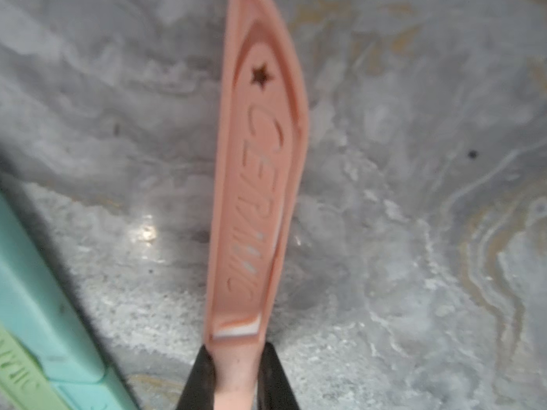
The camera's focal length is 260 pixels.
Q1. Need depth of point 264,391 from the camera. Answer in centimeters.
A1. 7.3 centimeters

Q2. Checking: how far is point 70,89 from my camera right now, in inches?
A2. 1.9 inches

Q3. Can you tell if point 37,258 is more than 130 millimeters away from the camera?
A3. no

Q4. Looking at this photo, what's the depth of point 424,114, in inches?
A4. 2.5 inches

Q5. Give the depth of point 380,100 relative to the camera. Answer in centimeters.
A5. 6.0 centimeters

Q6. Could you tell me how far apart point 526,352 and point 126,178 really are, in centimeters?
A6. 16.0 centimeters

